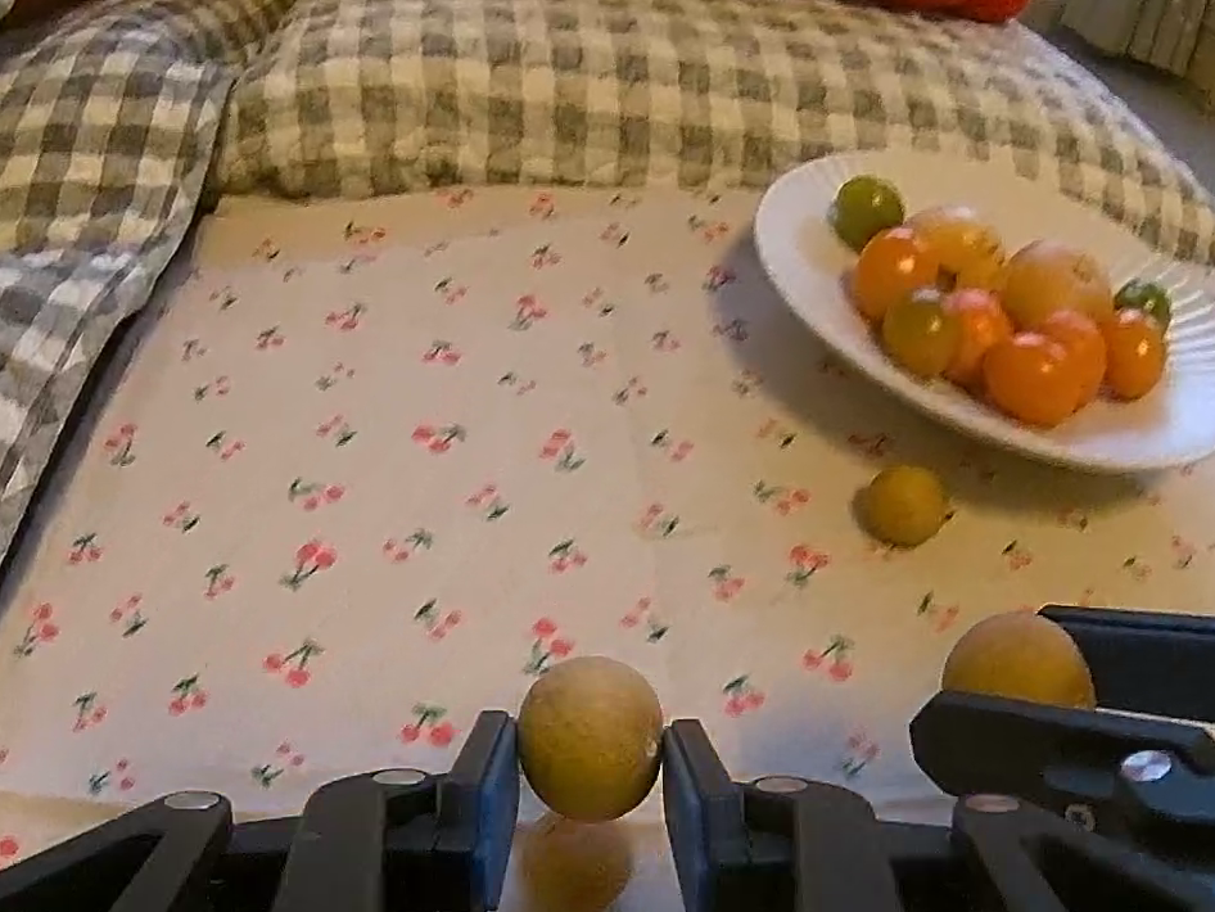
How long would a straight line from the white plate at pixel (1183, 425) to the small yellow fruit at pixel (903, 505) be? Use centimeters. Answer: 12.9 cm.
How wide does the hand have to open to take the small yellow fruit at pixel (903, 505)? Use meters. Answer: 0.029 m.
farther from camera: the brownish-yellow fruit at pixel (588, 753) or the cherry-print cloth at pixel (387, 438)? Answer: The cherry-print cloth.
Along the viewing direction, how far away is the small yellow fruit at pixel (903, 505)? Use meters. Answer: 0.292 m.
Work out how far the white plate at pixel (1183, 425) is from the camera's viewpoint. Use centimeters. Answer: 30.9 cm.
